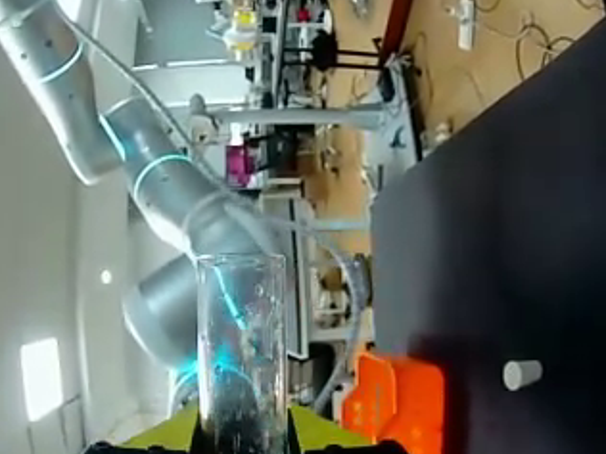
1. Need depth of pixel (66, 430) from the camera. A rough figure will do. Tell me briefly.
Somewhere near 2.9 meters.
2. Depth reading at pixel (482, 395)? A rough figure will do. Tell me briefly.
Depth: 0.3 meters.
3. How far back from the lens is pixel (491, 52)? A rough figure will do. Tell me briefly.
1.4 meters.
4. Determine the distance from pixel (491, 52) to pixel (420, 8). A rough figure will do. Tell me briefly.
Straight line: 0.7 meters.
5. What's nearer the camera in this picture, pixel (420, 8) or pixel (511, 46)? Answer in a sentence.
Pretty sure it's pixel (511, 46).
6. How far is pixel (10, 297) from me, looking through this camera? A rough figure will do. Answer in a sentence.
That's 2.3 meters.
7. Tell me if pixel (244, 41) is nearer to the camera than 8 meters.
yep
